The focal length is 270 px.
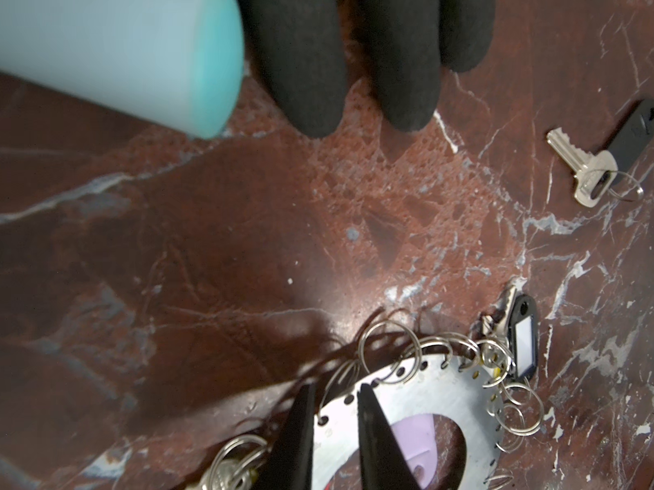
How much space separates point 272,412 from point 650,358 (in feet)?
0.961

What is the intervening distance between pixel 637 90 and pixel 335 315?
0.187 m

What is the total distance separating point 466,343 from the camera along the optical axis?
0.129 metres

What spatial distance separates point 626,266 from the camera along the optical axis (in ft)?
0.546

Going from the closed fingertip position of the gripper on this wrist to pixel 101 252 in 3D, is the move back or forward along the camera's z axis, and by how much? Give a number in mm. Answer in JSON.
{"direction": "back", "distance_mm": 18}

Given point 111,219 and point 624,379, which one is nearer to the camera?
point 111,219

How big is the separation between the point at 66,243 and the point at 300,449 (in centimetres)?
7.7

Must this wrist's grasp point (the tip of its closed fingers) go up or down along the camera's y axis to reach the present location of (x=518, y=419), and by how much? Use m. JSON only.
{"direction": "down", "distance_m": 0.048}

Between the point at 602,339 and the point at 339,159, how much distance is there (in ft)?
0.704

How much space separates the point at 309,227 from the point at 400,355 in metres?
0.068

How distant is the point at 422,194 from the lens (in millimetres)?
106

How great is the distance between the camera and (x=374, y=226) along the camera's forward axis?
10.2 centimetres

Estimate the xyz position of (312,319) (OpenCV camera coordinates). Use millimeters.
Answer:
(-5, 26, 102)

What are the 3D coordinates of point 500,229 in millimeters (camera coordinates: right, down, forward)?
(80, -7, 124)

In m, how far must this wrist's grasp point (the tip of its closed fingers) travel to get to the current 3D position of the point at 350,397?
0.010

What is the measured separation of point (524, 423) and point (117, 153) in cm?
23.4

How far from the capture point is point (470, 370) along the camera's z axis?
0.405 ft

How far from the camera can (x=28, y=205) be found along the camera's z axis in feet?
0.229

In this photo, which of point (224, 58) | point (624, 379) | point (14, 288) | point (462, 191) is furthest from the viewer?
point (624, 379)

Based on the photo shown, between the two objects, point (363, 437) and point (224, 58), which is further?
point (363, 437)

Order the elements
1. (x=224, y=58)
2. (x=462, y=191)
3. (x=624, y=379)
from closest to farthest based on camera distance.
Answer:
(x=224, y=58) → (x=462, y=191) → (x=624, y=379)

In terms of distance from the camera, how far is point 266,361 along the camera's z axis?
10.0 centimetres

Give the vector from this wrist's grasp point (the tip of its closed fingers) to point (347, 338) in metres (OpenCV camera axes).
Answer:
(0.006, -0.016, 0.015)

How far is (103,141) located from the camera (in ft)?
0.235

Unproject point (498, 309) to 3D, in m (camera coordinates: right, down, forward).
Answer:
(0.087, 0.030, 0.135)

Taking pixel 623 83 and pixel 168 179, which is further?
pixel 623 83

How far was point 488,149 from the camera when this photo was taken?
112mm
